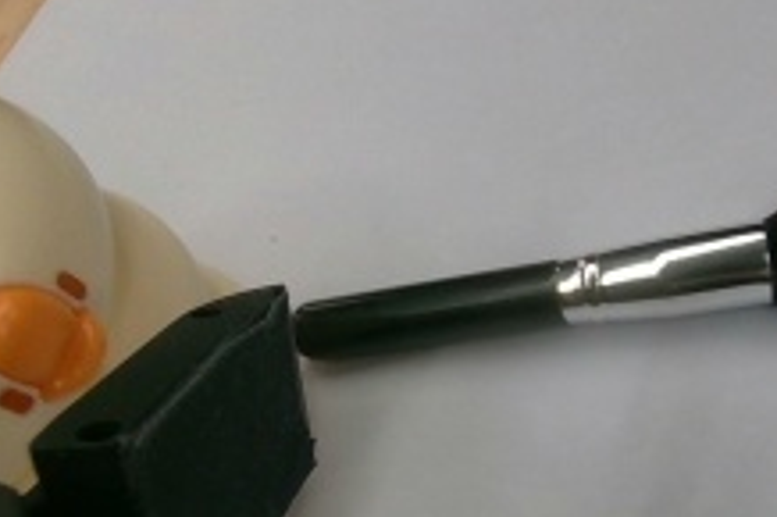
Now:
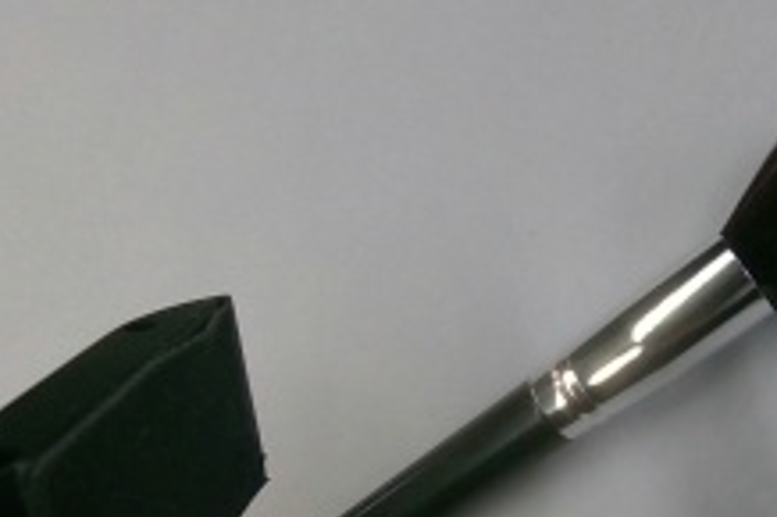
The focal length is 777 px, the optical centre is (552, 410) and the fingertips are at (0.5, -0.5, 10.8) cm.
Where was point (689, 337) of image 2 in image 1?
[698, 285]
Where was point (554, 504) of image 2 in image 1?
[525, 370]
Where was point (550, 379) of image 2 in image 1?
[575, 265]
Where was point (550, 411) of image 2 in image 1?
[563, 289]
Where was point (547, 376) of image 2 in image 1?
[574, 261]
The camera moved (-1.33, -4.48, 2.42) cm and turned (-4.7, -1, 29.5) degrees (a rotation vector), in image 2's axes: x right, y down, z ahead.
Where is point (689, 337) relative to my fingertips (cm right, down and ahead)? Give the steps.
Match in image 1: (698, 285)
Lens distortion: small
With the camera's turn undone = (698, 285) rotated by (4.7, 1, -29.5) degrees = (616, 160)
Shift in y = 160 - 337 = -177 px
Pixels from centre = 160 - 410 = -250 px
Depth = (focal length * move down - pixels from centre * move ahead) / shift = (777 * (-4.48) - (-250) * 2.42) / (-177) = (-3480.96 - (-605)) / (-177) = -2875.96 / (-177) = 16.2 cm
Right of the camera = (x - centre x) * depth / focal length = (689 - 552) * 16.2 / 777 = 2.9 cm
Down from the camera = (y - centre y) * depth / focal length = (337 - 410) * 16.2 / 777 = -1.5 cm
Offset = (right, down, depth) - fingertips = (2.9, -1.5, 16.2) - (0.5, -0.5, 10.8) = (2.4, -1.0, 5.4) cm
Would closing now pinch that exact spot? no
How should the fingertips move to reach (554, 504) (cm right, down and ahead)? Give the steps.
Match in image 1: (525, 370)
Lens distortion: small
With the camera's turn undone = (525, 370) rotated by (4.7, 1, -29.5) degrees = (505, 324)
Shift in y = 324 - 504 = -180 px
Pixels from centre = 324 - 410 = -86 px
Depth = (focal length * move down - pixels from centre * move ahead) / shift = (777 * (-4.48) - (-86) * 2.42) / (-180) = (-3480.96 - (-208.12)) / (-180) = -3272.84 / (-180) = 18.2 cm
Right of the camera = (x - centre x) * depth / focal length = (554 - 552) * 18.2 / 777 = 0.0 cm
Down from the camera = (y - centre y) * depth / focal length = (504 - 410) * 18.2 / 777 = 2.2 cm
Offset = (right, down, depth) - fingertips = (0.0, 2.2, 18.2) - (0.5, -0.5, 10.8) = (-0.5, 2.7, 7.4) cm
Would closing now pinch that exact spot? no
